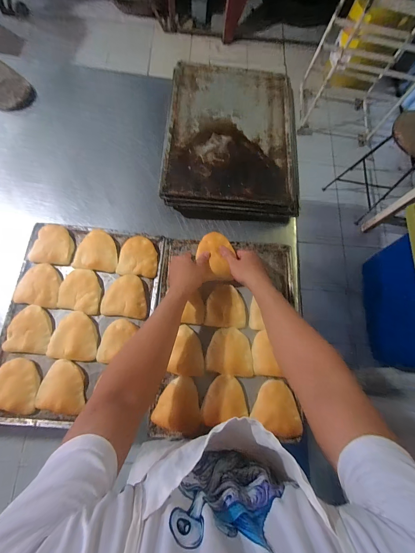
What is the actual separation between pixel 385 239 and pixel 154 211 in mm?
1607

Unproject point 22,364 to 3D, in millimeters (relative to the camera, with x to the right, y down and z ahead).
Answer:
(-393, 187, 538)

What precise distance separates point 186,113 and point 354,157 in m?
1.503

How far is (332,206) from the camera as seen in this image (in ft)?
5.458

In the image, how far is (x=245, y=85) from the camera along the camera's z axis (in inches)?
29.32

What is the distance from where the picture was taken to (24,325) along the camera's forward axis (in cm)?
55.4

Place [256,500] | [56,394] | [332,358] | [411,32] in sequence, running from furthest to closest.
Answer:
[411,32] > [56,394] > [332,358] > [256,500]

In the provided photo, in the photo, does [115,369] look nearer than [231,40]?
Yes

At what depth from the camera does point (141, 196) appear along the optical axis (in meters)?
0.670

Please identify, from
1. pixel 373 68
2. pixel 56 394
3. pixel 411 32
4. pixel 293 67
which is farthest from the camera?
pixel 293 67

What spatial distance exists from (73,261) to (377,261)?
4.772ft

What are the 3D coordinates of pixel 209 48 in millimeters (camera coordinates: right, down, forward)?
(12, -1849, 2049)

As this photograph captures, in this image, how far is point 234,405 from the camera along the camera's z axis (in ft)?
1.763

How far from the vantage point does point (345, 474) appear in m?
0.272

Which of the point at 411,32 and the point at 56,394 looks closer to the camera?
the point at 56,394

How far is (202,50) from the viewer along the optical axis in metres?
2.031

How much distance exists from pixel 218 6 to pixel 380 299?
2.504m

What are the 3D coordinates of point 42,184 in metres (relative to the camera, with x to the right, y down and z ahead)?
(-0.448, -0.249, 0.687)

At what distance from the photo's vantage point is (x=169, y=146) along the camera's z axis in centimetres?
65.7

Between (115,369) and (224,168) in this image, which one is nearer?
(115,369)

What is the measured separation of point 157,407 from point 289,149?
714mm

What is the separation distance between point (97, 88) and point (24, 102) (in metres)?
0.211

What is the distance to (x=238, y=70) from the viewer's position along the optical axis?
0.767 meters
